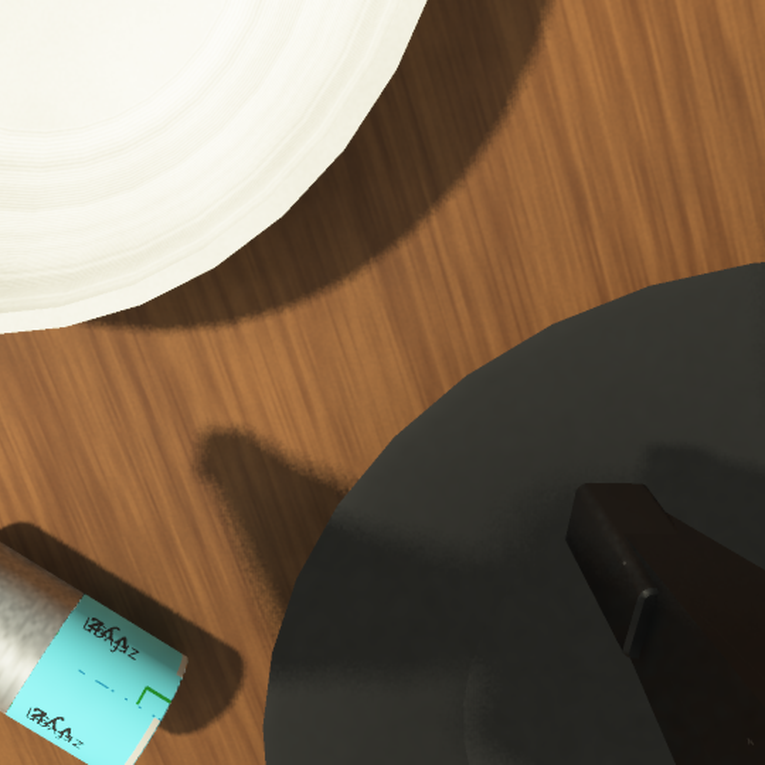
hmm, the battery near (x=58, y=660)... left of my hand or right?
Left, I think.
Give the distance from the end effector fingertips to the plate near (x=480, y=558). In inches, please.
Around 2.3 inches to the plate near (x=480, y=558).
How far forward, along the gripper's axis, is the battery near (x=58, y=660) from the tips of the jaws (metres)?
About 0.017 metres, forward only.
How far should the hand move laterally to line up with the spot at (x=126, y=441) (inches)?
About 1.3 inches to the left, I think.
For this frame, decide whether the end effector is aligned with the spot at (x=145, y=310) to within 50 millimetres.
Yep
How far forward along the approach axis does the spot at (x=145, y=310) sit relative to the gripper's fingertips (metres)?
Close to 0.053 metres.
